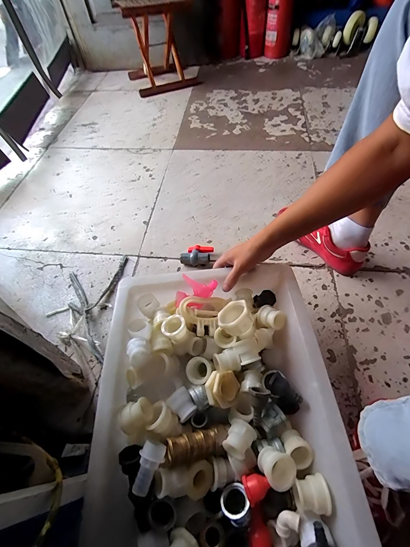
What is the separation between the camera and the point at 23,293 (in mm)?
661

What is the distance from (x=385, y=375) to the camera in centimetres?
50.1

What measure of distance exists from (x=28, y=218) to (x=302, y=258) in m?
0.83

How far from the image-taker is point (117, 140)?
3.352ft

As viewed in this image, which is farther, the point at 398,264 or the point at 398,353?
the point at 398,264

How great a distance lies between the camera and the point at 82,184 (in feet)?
2.90

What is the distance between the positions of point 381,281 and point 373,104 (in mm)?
387

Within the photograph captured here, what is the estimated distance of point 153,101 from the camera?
115.5 cm

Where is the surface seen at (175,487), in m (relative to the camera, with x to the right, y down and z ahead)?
(-0.039, 0.286, 0.350)

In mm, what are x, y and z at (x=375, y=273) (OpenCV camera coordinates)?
(416, -1, 624)

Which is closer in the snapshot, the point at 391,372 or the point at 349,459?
the point at 349,459

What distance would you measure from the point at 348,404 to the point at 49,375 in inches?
20.47

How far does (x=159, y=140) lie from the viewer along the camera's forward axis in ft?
3.29

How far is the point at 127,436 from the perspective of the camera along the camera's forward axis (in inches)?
15.36

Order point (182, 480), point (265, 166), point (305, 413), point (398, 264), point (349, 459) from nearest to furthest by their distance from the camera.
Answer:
point (349, 459) → point (182, 480) → point (305, 413) → point (398, 264) → point (265, 166)

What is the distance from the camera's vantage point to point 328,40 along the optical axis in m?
1.31

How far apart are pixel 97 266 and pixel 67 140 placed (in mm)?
683

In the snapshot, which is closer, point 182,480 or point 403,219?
point 182,480

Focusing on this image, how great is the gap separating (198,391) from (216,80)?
142.8 cm

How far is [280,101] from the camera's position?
111.0 centimetres

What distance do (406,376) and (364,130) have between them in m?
0.46

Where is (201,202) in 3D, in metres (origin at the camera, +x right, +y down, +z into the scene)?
(-0.010, -0.220, 0.796)

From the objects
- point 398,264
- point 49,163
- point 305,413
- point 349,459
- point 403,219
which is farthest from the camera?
point 49,163
